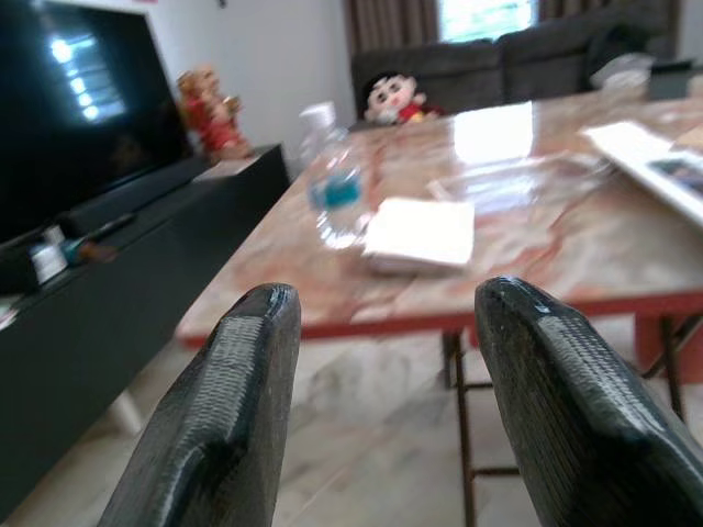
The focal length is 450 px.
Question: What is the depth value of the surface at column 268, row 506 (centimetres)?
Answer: 6.9

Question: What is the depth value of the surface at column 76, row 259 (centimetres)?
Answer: 103.9

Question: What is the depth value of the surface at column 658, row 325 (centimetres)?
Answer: 84.0

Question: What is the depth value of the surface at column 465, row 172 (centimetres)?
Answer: 61.0

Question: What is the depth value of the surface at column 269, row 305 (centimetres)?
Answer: 8.0

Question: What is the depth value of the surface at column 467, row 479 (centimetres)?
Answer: 81.1

